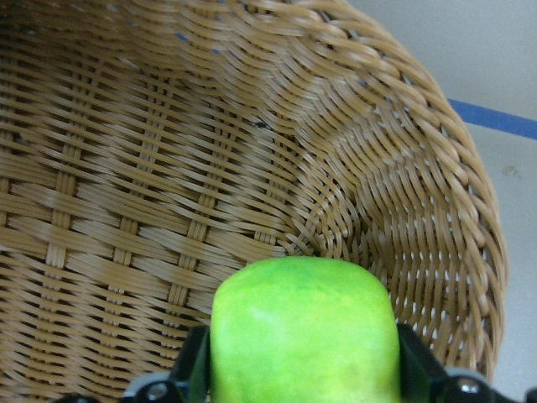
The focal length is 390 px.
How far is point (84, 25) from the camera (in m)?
0.168
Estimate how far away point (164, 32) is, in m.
0.162
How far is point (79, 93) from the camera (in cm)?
18.2
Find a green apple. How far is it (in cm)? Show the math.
Location: (304, 327)
Opposite edges: (211, 329), (396, 329)
Apparent span = 396 - 211 = 185 px
Real span ≈ 7.0 cm
Depth = focal length * real span / apparent span = 390 * 7.0 / 185 = 14.8 cm
